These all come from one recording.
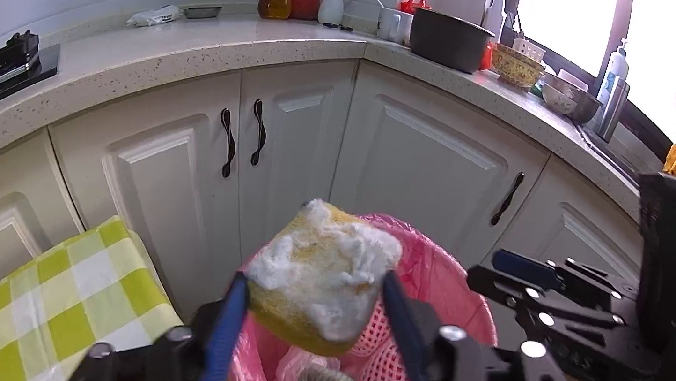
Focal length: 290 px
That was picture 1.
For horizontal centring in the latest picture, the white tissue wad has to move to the right.
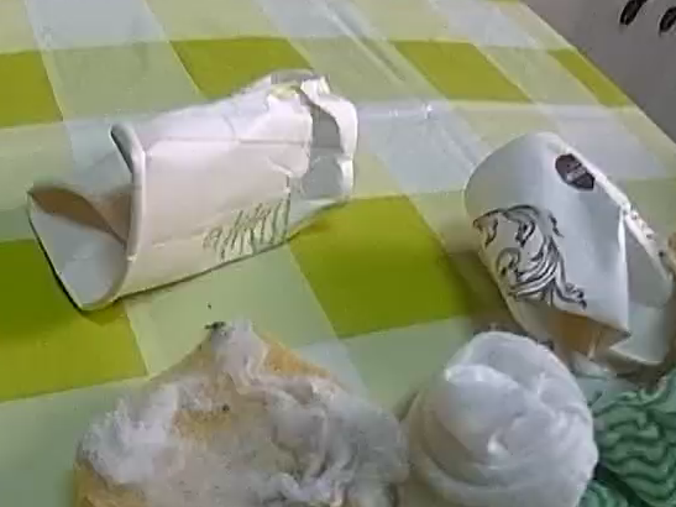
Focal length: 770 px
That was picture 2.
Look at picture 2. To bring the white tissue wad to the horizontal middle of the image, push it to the left.
